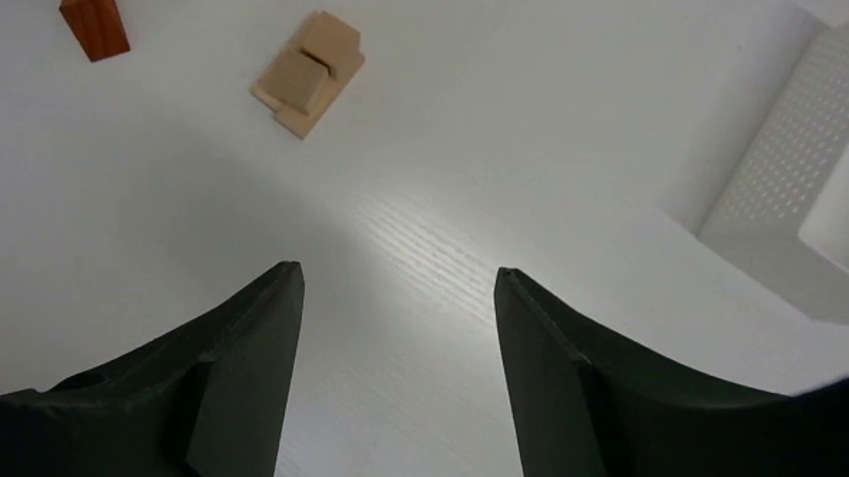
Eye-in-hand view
Q1. With 560 millimeters more along my pointing direction, would I still be short of the block at x=90, y=13? Write 1 for yes and 0 for no.
A1. 0

Q2. lateral offset of the block at x=90, y=13 from the end effector's fingertips. Answer in mm. No need to be exact.
A2. left: 208 millimeters

